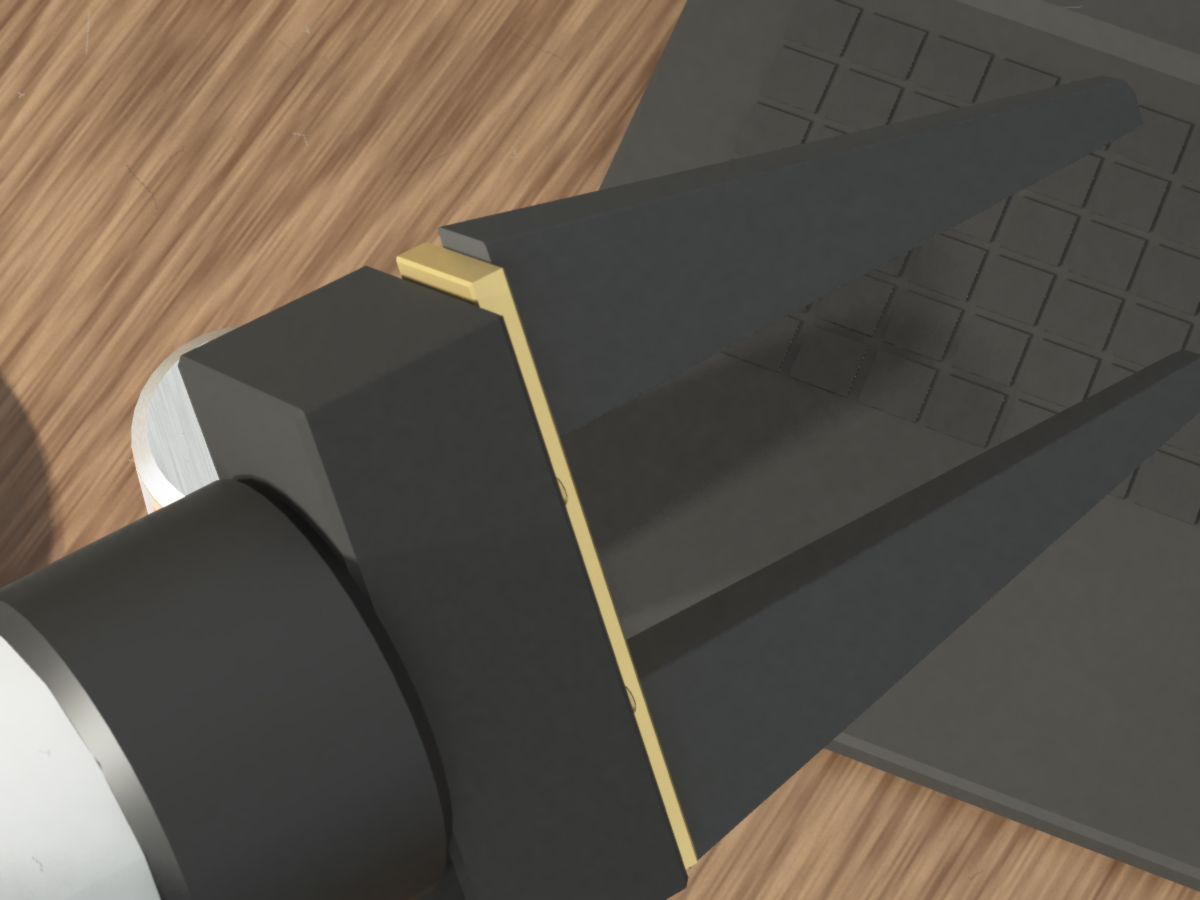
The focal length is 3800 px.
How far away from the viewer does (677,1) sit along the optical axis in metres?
1.053

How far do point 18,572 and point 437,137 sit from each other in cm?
16.6

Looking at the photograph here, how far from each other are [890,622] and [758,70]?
0.470 meters

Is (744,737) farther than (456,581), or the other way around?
(744,737)

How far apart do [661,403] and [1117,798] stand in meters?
0.156

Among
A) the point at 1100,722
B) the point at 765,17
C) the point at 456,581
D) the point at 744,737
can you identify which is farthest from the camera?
the point at 765,17

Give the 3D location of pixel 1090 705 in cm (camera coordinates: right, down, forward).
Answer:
(12.3, 6.4, 95.3)

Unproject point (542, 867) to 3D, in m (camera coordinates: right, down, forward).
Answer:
(-0.008, 0.059, 0.538)

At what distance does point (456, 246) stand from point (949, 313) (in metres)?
0.475

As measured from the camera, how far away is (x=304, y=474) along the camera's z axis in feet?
1.678

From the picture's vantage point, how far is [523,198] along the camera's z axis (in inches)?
40.43

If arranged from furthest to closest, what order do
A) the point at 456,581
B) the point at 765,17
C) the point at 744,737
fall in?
the point at 765,17 > the point at 744,737 > the point at 456,581

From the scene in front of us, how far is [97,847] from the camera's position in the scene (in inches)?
19.43

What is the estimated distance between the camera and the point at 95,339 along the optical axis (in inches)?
39.72

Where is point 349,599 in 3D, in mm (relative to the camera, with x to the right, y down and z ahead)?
(-33, 20, 508)

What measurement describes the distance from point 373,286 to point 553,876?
0.088m

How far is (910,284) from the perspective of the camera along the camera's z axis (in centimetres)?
100.3

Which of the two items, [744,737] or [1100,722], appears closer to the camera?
[744,737]

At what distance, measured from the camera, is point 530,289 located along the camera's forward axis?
1.748ft

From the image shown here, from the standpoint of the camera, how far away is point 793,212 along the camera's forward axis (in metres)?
0.554

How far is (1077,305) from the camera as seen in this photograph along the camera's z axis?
99.9 centimetres

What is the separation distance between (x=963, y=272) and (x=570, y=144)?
0.114 m

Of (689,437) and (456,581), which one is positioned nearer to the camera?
(456,581)
